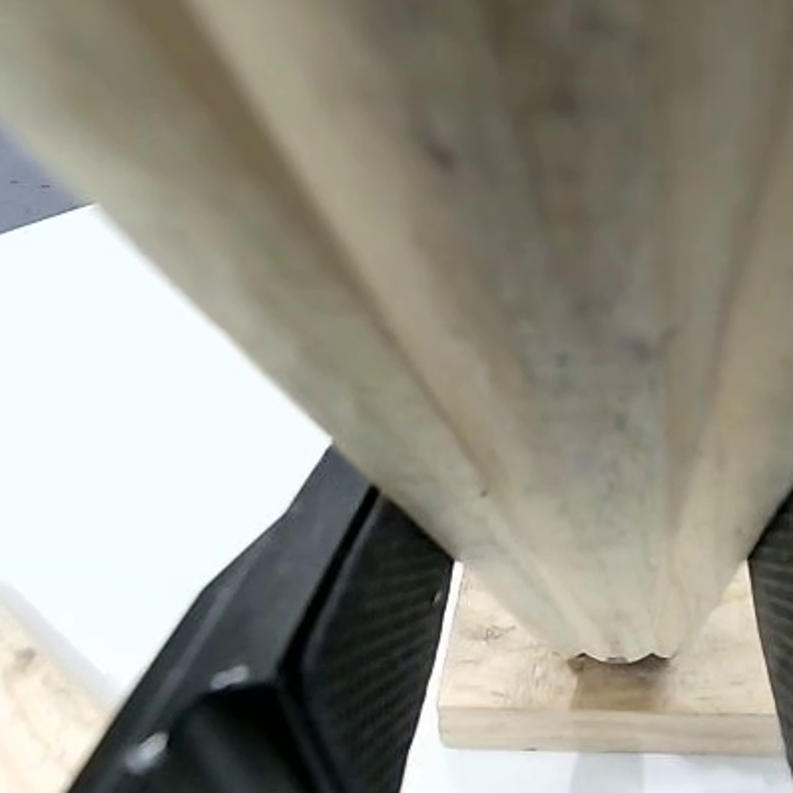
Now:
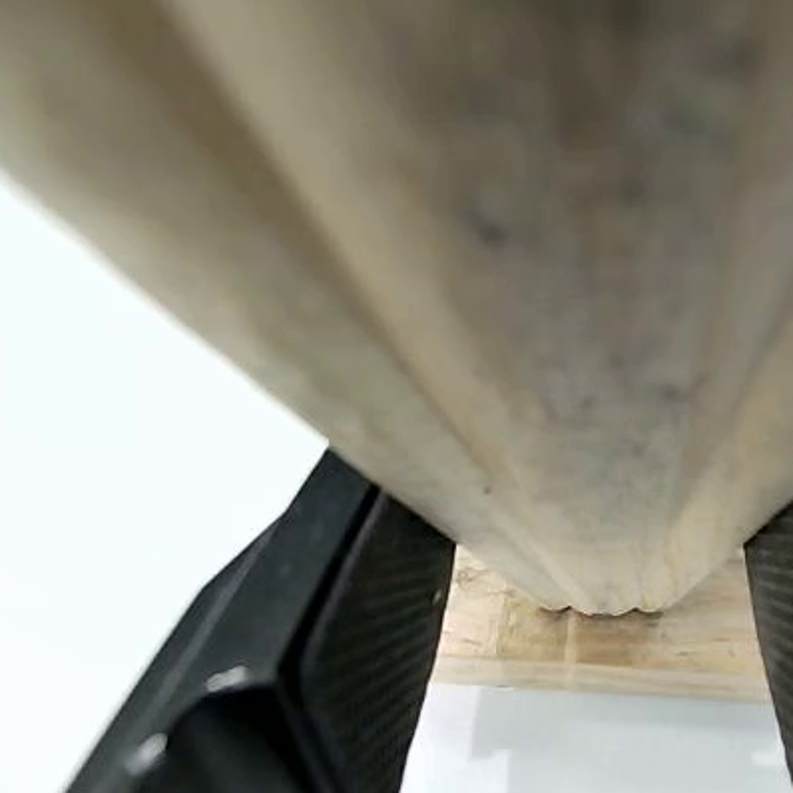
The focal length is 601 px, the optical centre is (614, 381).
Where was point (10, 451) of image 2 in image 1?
[190, 345]
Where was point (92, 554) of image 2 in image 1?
[233, 413]
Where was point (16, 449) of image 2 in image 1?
[194, 345]
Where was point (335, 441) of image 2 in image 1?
on the gripper
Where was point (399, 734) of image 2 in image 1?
on the gripper
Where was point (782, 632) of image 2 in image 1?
on the gripper
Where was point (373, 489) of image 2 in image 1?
on the gripper
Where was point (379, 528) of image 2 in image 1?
on the gripper
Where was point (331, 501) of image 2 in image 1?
on the gripper
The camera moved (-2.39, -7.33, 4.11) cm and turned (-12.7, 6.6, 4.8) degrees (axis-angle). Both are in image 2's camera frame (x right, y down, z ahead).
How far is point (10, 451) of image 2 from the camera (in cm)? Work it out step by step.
Same point in image 1: (190, 345)
Lens distortion: small
With the camera's turn undone = (190, 345) rotated by (12.7, -6.6, -4.8) degrees = (51, 241)
Parallax in y = 241 - 451 = -210 px
Pixels from centre = 241 - 381 = -140 px
Depth = (focal length * move down - pixels from centre * move ahead) / parallax = (601 * (-7.33) - (-140) * 4.11) / (-210) = (-4405.33 - (-575.4)) / (-210) = -3829.93 / (-210) = 18.2 cm
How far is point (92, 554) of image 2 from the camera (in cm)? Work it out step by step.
Same point in image 1: (233, 413)
Lens distortion: small
With the camera's turn undone = (233, 413) rotated by (12.7, -6.6, -4.8) degrees = (123, 314)
Parallax in y = 314 - 554 = -240 px
Pixels from centre = 314 - 381 = -67 px
Depth = (focal length * move down - pixels from centre * move ahead) / parallax = (601 * (-7.33) - (-67) * 4.11) / (-240) = (-4405.33 - (-275.37)) / (-240) = -4129.96 / (-240) = 17.2 cm
